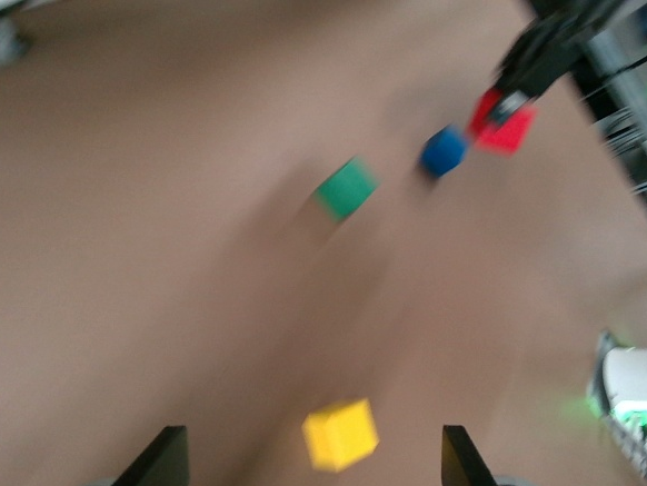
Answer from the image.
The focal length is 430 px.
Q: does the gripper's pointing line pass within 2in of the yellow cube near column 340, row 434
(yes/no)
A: No.
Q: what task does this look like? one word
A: Sorting
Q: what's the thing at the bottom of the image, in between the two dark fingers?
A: It's a yellow cube.
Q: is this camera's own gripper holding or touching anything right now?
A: No, its two dark fingers are open and not touching anything.
